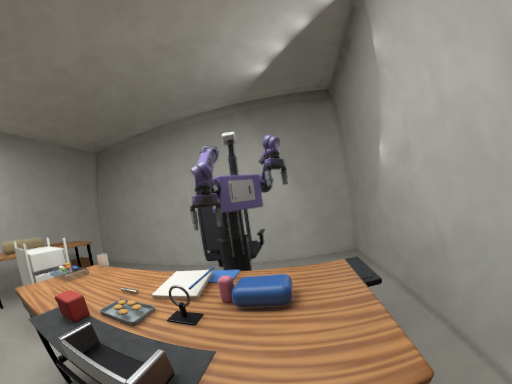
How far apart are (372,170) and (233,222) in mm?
1820

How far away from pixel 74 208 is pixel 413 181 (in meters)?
6.12

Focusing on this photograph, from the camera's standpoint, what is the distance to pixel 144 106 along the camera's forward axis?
2.94m

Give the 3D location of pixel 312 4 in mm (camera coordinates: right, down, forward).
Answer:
(587, -1948, 1364)

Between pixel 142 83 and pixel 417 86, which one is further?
pixel 142 83

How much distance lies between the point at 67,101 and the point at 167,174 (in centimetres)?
246.7

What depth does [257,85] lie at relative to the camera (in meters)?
3.03

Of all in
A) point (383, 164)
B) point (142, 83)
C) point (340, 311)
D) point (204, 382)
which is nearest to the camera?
point (204, 382)

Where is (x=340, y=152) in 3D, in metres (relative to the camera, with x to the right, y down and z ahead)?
(1.482, -0.693, 3.246)

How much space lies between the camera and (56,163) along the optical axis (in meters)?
2.95

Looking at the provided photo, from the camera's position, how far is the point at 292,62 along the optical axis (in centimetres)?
245.7

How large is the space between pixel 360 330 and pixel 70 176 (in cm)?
568.9

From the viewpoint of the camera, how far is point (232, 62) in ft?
7.64

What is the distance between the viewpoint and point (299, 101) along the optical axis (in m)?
3.39

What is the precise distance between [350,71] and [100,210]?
20.101ft

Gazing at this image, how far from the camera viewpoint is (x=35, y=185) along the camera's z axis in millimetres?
2346

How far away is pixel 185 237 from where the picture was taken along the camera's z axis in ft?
12.13

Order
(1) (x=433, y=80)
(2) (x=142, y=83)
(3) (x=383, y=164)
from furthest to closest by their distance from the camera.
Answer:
(2) (x=142, y=83)
(3) (x=383, y=164)
(1) (x=433, y=80)

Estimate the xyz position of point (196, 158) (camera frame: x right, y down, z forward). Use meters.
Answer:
(-1.145, -0.645, 3.694)

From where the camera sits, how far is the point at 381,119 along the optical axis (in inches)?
66.21

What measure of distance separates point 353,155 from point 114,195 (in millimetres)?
5201

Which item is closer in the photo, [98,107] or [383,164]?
[383,164]

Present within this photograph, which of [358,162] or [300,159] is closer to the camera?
[358,162]
